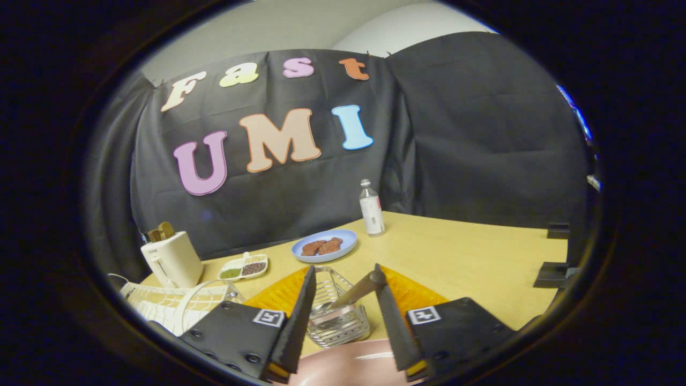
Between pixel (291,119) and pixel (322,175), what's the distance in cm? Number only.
38.4

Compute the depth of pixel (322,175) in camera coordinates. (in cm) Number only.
87.0

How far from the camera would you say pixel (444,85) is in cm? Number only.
72.3

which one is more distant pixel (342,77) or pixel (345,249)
pixel (342,77)

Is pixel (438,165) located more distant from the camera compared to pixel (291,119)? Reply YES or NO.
YES.

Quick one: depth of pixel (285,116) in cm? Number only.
77.6

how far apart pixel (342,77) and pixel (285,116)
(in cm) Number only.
53.4

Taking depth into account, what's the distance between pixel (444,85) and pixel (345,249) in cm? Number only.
117.2

